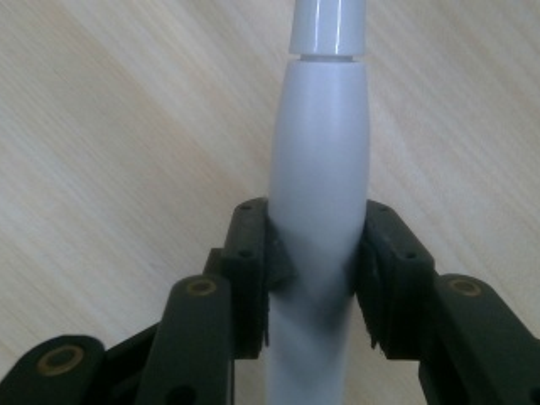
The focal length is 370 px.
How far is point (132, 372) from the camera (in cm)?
6.5
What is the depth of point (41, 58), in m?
0.14
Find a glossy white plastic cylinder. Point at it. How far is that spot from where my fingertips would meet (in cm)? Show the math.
Where the fingertips would meet: at (304, 230), depth ≈ 11.2 cm
Glossy white plastic cylinder: at (319, 147), depth ≈ 8.0 cm
Forward = object depth − fingertip depth = 8.0 − 11.2 = -3.2 cm
Right of the fingertips ≈ 0.1 cm
Down from the fingertips ≈ -2.0 cm
Total distance = √(forward² + right² + down²) = √((-3.2)² + 0.1² + (-2.0)²) = 3.8 cm
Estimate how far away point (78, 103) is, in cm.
14.1
